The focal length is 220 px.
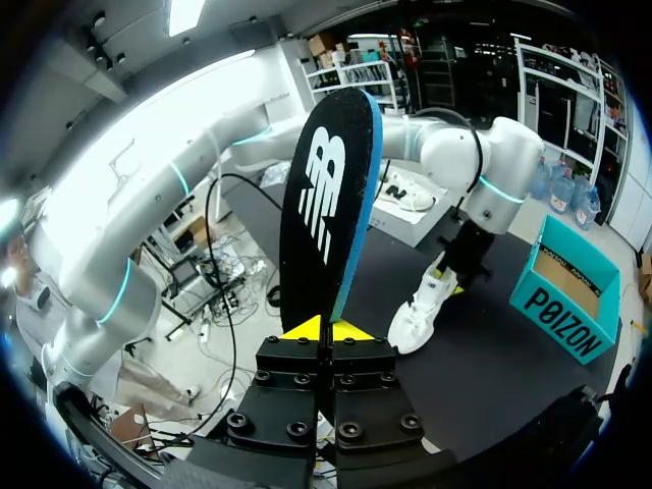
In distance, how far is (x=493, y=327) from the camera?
41.6cm

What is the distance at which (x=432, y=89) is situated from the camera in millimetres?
3430

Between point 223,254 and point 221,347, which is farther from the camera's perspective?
point 223,254

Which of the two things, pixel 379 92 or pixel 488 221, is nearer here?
pixel 488 221

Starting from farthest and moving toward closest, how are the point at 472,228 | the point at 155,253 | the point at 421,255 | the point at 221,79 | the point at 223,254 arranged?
the point at 221,79 → the point at 223,254 → the point at 155,253 → the point at 421,255 → the point at 472,228

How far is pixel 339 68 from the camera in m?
3.207

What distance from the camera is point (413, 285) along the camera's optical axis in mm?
598

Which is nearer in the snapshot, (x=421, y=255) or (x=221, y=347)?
(x=421, y=255)

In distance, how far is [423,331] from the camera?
43.9 cm

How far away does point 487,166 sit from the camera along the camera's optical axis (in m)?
0.253

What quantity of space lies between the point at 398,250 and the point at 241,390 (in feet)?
4.564

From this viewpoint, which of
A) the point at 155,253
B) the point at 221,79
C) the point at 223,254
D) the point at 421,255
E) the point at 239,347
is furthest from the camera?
the point at 221,79

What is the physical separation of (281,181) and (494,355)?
1.407 metres

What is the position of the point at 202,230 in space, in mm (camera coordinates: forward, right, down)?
(2450, -1626, -126)

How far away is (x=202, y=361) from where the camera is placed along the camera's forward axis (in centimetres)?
138.0

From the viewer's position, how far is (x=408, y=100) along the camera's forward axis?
2.885 metres

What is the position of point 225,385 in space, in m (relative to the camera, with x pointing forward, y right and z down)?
(1.201, -0.762, 1.079)

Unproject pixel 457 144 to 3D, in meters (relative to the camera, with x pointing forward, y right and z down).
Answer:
(0.245, 0.185, -0.137)

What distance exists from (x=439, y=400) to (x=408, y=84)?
382.4cm

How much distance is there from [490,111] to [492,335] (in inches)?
201.80

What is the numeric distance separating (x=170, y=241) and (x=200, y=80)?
142.47 inches

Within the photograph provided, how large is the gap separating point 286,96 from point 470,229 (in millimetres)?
4621

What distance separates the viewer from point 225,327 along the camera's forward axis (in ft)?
5.214
